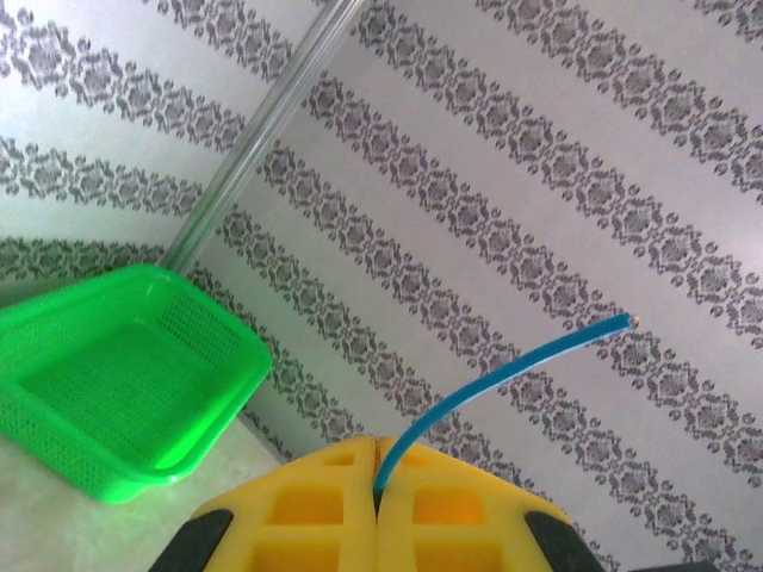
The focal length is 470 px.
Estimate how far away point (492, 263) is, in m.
0.683
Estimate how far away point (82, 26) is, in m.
0.480
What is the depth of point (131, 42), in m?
0.529
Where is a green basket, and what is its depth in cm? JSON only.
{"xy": [128, 370], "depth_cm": 67.3}
